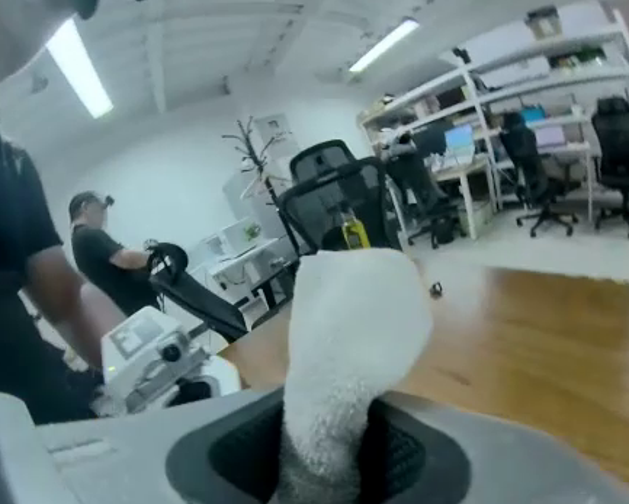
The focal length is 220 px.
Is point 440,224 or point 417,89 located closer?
point 440,224

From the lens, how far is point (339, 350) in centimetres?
6.8

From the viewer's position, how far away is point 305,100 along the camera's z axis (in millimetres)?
3029

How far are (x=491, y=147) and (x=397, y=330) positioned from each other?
3302 millimetres

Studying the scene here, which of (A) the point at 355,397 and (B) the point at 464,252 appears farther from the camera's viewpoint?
(B) the point at 464,252

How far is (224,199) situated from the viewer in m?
2.550

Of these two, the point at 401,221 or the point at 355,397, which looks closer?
the point at 355,397

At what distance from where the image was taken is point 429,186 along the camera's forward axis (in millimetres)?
2045

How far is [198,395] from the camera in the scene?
16.3 cm

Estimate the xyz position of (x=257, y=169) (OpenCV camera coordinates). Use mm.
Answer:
(-443, -652, 1665)

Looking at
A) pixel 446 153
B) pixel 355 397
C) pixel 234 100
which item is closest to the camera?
pixel 355 397

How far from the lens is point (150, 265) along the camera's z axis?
2.544 feet

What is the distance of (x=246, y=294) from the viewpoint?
8.673ft

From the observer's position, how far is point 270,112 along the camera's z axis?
2.760 meters

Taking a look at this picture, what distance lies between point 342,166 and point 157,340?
902 mm

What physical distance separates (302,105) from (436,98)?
2.057 metres

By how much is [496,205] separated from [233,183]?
10.712 feet

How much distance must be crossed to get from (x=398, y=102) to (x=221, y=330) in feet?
12.011

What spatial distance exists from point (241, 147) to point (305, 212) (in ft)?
7.151

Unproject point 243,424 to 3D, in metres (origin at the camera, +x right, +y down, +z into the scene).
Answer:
(-0.027, 0.062, 0.064)

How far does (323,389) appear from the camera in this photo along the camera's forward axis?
66 mm

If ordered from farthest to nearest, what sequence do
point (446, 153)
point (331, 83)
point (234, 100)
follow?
point (331, 83), point (234, 100), point (446, 153)

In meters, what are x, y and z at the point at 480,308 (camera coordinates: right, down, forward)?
(0.275, 0.089, 0.301)
